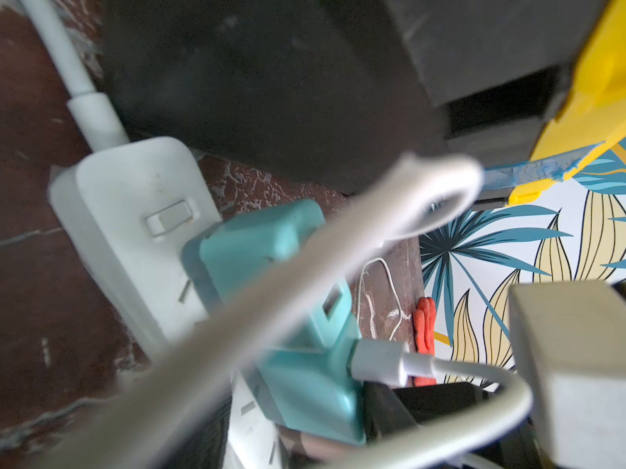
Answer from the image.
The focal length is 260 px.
Do you know how far the fingertips are from the strip seen at column 139, row 219 in metres?
Answer:
0.074
